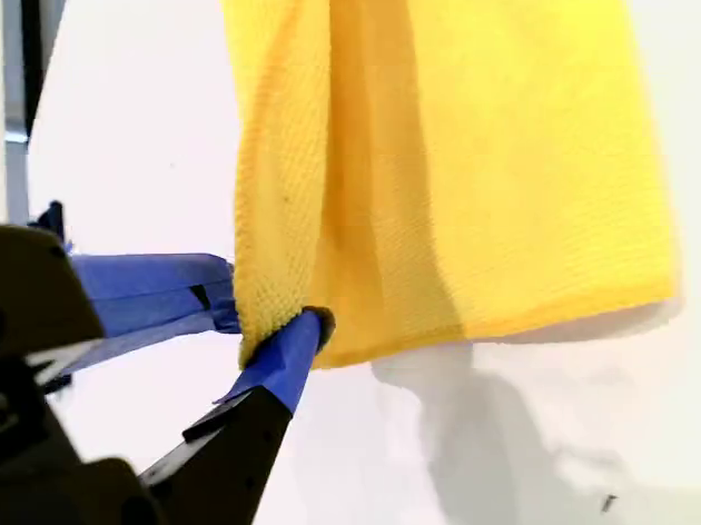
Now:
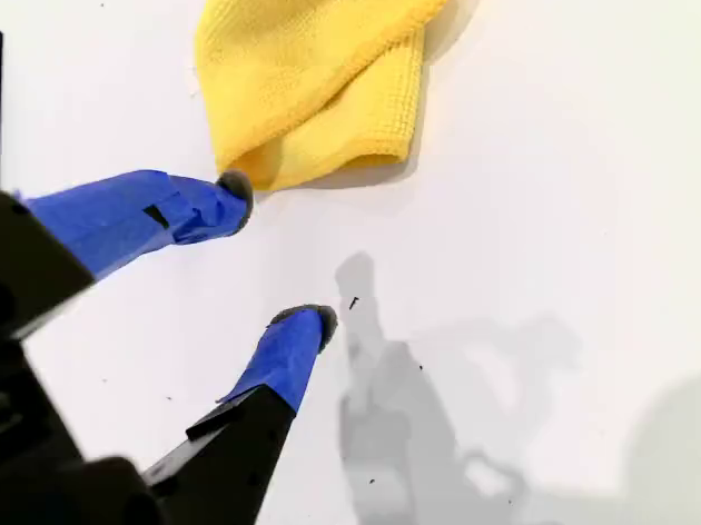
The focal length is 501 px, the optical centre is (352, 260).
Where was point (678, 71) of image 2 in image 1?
out of view
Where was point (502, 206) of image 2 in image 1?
out of view
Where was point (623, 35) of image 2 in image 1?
out of view
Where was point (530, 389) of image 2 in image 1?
out of view
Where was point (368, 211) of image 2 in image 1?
[604, 373]
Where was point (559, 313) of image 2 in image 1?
out of view
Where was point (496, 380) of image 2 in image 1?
out of view
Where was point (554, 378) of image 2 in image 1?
out of view
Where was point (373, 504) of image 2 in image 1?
out of view
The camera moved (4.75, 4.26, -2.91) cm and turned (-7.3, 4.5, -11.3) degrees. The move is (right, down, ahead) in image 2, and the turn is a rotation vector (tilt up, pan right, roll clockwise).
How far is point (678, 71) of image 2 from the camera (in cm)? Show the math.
Match in image 1: out of view, so can't triangulate
Estimated depth: about 13.0 cm
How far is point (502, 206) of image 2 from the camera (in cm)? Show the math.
Match in image 1: out of view, so can't triangulate
Estimated depth: about 15.5 cm
